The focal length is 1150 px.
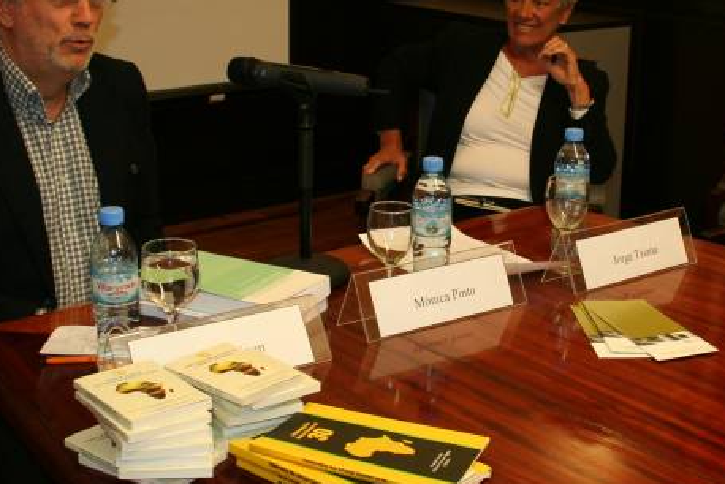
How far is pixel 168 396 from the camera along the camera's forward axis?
1438 mm

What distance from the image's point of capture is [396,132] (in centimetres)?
316

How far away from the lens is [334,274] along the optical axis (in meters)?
2.12

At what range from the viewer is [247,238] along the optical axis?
193 inches

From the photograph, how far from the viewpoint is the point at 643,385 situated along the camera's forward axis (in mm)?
1682

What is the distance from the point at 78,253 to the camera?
228 centimetres

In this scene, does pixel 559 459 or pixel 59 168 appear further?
pixel 59 168

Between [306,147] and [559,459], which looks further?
[306,147]

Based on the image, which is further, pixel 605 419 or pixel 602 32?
pixel 602 32

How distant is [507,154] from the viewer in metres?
3.12

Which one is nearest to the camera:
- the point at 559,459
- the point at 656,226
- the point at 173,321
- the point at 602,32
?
the point at 559,459

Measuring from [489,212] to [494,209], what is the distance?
26 mm

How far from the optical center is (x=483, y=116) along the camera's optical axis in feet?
10.4

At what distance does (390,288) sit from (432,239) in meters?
0.28

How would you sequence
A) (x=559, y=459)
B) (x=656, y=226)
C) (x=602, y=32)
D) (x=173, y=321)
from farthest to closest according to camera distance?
1. (x=602, y=32)
2. (x=656, y=226)
3. (x=173, y=321)
4. (x=559, y=459)

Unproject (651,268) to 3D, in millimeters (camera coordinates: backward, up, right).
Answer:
(-2185, -50, 555)

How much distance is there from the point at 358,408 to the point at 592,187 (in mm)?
1594

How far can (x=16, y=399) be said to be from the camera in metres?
1.65

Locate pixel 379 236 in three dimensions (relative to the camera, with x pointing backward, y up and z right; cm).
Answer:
(-208, 1, 3)

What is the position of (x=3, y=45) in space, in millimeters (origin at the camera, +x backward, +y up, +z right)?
(-2218, 379, -687)

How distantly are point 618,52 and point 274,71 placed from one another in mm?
2907

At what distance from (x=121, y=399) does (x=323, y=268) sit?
740 mm

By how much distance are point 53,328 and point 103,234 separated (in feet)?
0.67
